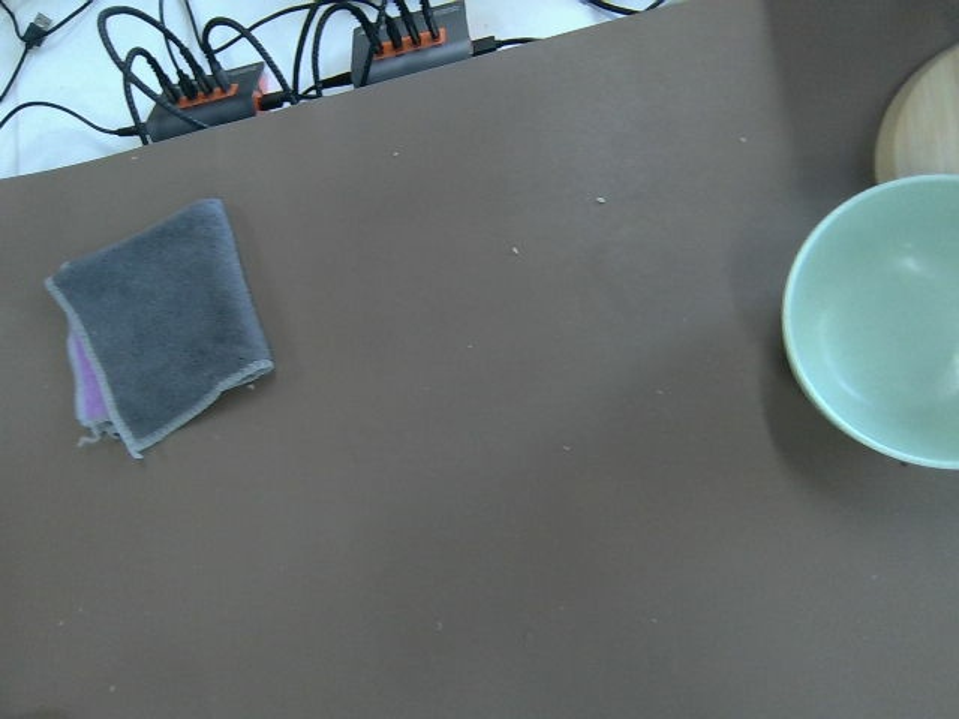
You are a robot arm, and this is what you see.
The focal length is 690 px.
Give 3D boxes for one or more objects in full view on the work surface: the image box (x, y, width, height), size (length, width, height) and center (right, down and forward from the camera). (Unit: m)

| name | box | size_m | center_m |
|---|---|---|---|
| gray cloth | [46, 199, 227, 259] | [0.126, 0.122, 0.015] | [-0.195, -0.023, 0.434] |

